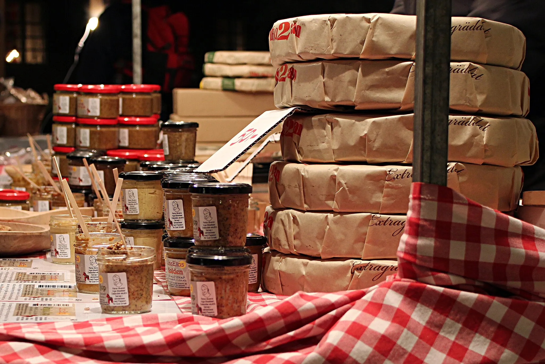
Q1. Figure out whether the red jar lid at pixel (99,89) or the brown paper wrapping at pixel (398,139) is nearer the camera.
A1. the brown paper wrapping

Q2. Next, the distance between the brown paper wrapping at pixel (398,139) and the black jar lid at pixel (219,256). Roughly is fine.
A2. around 24 centimeters

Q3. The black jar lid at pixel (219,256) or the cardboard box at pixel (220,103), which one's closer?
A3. the black jar lid

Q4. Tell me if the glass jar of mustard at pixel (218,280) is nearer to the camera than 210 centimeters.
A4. yes

